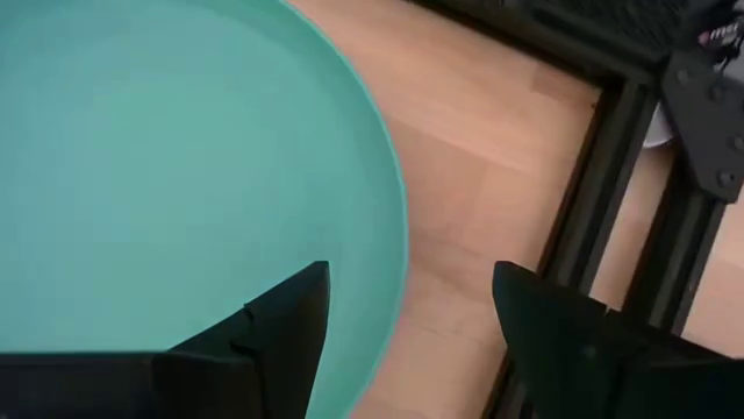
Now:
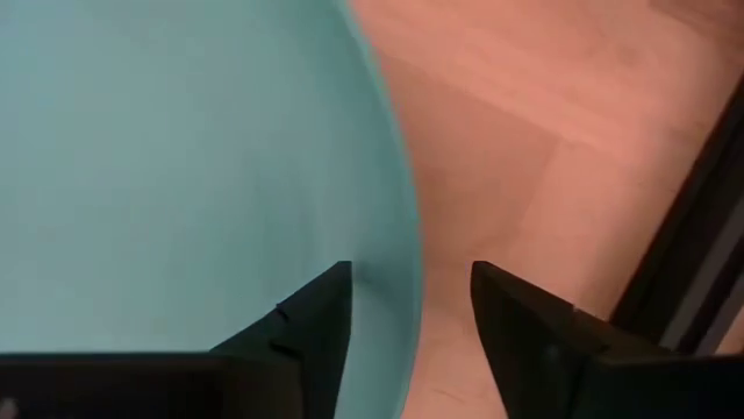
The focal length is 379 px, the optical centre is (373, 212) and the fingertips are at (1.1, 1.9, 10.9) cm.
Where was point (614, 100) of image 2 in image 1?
[519, 140]
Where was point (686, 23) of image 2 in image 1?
[554, 99]
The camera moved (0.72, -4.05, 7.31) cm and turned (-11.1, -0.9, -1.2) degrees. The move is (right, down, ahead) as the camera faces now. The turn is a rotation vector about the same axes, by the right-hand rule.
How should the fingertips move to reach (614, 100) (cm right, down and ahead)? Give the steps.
In image 1: (519, 140)
Lens distortion: small
Corrected for the turn = (519, 140) rotated by (11.1, 0.9, 1.2) degrees = (537, 63)
Shift in x = 537 - 614 = -77 px
Pixels from centre = 537 - 373 = 164 px
Depth = (focal length × move right - pixels from centre × move ahead) / shift = (379 × 0.72 - 164 × 7.31) / (-77) = (272.88 - 1198.84) / (-77) = -925.96 / (-77) = 12.0 cm
Right of the camera = (x - centre x) × depth / focal length = (614 - 373) × 12.0 / 379 = 7.6 cm
Down from the camera = (y - centre y) × depth / focal length = (100 - 212) × 12.0 / 379 = -3.5 cm
Offset = (right, down, depth) - fingertips = (7.6, -3.5, 12.0) - (1.1, 1.9, 10.9) = (6.5, -5.4, 1.1) cm
If I closed now, would that point be between the fingertips? no
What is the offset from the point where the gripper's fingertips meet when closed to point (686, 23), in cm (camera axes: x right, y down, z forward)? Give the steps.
In image 1: (554, 99)
Lens distortion: small
Corrected for the turn = (554, 99) rotated by (11.1, 0.9, 1.2) degrees = (580, 16)
Shift in x = 580 - 686 = -106 px
Pixels from centre = 580 - 373 = 207 px
Depth = (focal length × move right - pixels from centre × move ahead) / shift = (379 × 0.72 - 207 × 7.31) / (-106) = (272.88 - 1513.17) / (-106) = -1240.29 / (-106) = 11.7 cm
Right of the camera ≈ 9.8 cm
Down from the camera ≈ -5.9 cm
Offset = (right, down, depth) - fingertips = (9.8, -5.9, 11.7) - (1.1, 1.9, 10.9) = (8.7, -7.8, 0.8) cm
If I closed now, would that point be between the fingertips? no
